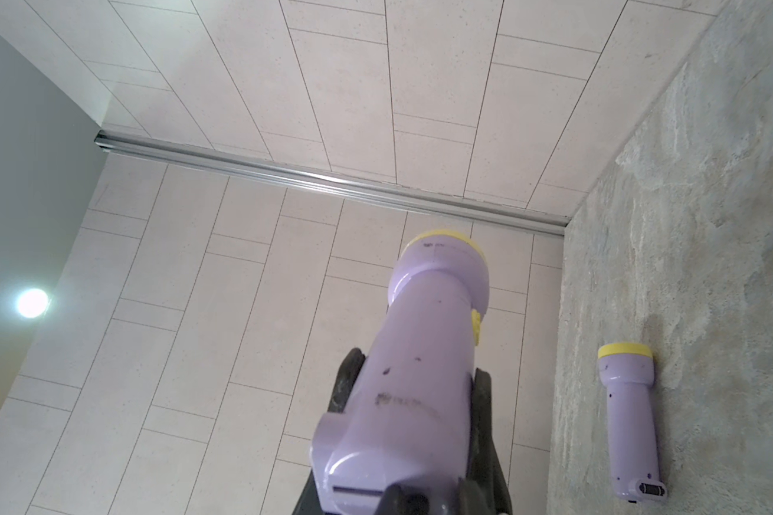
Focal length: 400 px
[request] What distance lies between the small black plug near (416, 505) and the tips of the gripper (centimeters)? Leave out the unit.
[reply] 0.3
